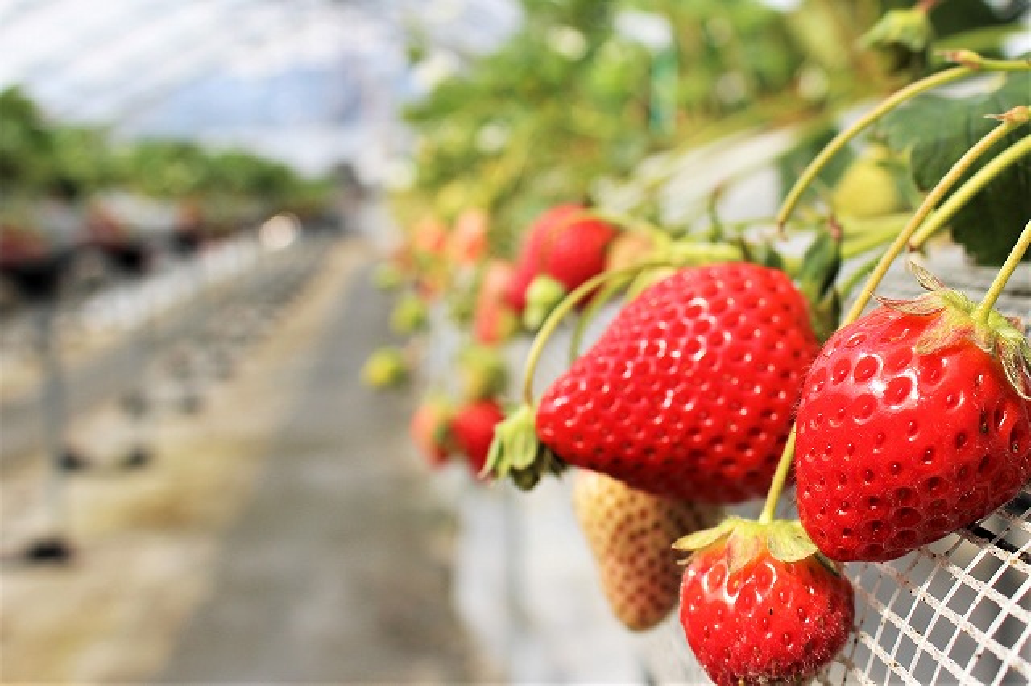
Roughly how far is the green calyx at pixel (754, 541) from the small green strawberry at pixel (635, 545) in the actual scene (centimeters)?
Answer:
7.7 cm
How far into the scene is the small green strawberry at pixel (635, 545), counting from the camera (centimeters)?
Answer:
31.5 cm
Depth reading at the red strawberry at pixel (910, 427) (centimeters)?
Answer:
21.9 cm
